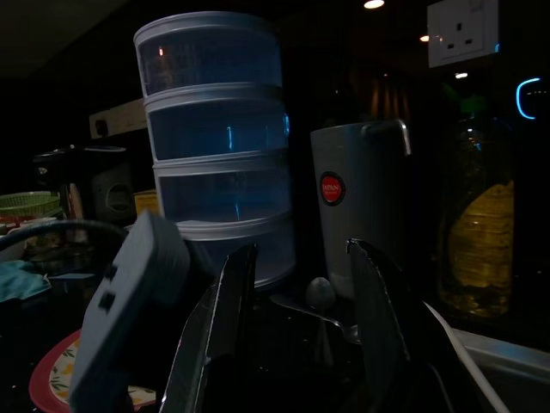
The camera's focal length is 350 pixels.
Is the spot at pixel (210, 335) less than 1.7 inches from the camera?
No.

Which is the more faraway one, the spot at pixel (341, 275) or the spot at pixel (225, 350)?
The spot at pixel (341, 275).

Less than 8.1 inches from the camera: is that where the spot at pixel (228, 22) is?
No.

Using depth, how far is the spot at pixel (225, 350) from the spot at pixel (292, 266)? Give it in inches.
21.8 inches.

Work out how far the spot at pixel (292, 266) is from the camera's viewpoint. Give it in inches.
24.0 inches.

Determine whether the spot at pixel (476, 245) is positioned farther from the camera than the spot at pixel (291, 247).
No.

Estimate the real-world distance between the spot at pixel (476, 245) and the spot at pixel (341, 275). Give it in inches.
7.0 inches.

